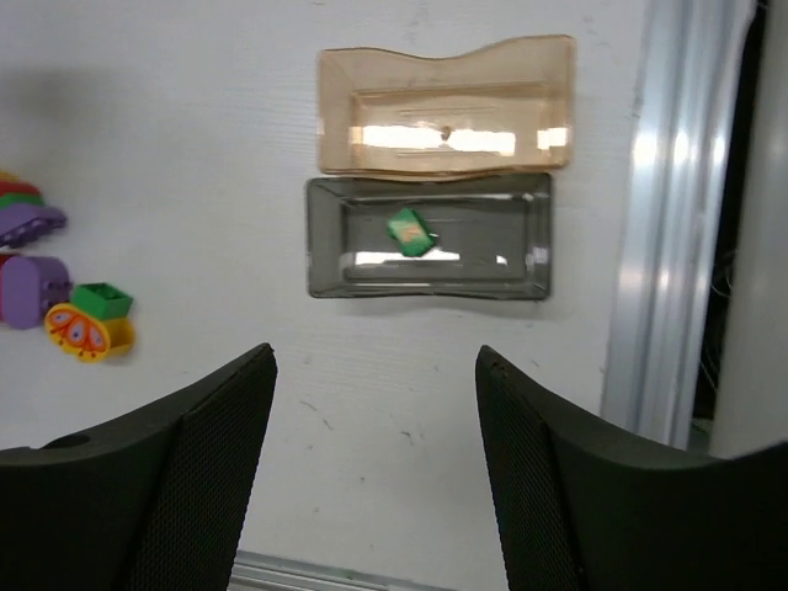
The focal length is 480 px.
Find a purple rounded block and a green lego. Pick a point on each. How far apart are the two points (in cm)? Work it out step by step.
Purple rounded block: at (37, 283), depth: about 40.3 cm
Green lego: at (409, 228), depth: about 34.3 cm
Gap in the image plane: about 31.4 cm
Depth gap = 40.3 - 34.3 = 6.0 cm
Total distance = sqrt(gap in the image plane^2 + depth gap^2) = sqrt(31.4^2 + 6.0^2) = 32.0 cm
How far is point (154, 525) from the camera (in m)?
0.076
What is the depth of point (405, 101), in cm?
36.9
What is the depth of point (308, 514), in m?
0.415
